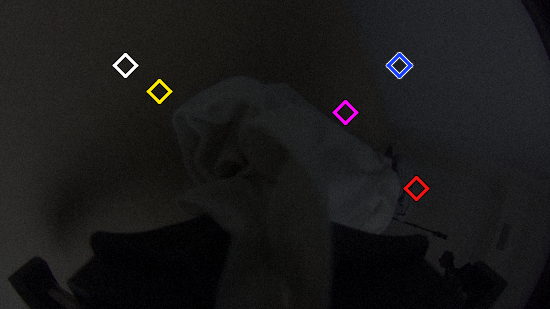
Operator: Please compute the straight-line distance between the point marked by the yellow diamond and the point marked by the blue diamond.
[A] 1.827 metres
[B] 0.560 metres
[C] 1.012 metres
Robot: [B] 0.560 metres
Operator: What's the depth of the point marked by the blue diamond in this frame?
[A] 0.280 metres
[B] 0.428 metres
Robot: [B] 0.428 metres
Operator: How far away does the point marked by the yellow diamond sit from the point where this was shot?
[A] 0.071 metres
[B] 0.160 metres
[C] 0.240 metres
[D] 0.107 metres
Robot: [A] 0.071 metres
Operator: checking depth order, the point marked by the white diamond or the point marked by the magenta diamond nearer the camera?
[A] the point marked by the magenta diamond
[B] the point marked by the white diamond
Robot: [B] the point marked by the white diamond
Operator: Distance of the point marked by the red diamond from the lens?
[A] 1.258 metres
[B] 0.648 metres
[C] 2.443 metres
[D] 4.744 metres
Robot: [B] 0.648 metres
